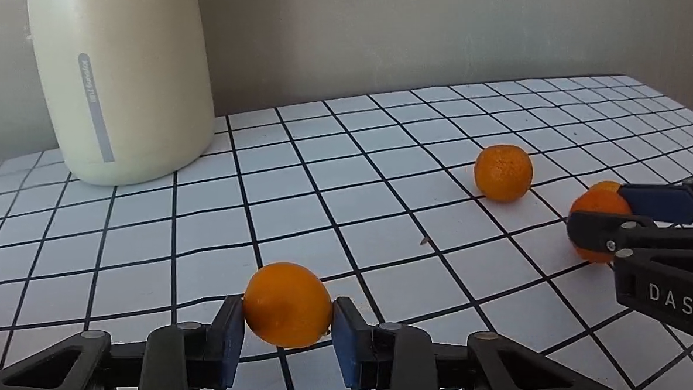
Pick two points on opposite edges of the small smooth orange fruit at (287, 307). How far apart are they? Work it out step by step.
Physical size ~ 2.9 cm
Edge pixels: (287, 262), (287, 348)
Size in pixels = 348 - 262 = 86 px
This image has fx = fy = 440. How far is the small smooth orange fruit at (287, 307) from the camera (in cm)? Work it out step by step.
Distance from the camera = focal length * physical size / size in pixels = 440 * 2.9 / 86 = 14.8 cm
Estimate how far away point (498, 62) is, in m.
0.473
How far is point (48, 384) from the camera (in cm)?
7.6
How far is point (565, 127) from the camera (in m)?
0.346
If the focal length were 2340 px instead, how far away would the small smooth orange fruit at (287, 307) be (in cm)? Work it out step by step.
Distance from the camera = focal length * physical size / size in pixels = 2340 * 2.9 / 86 = 78.9 cm
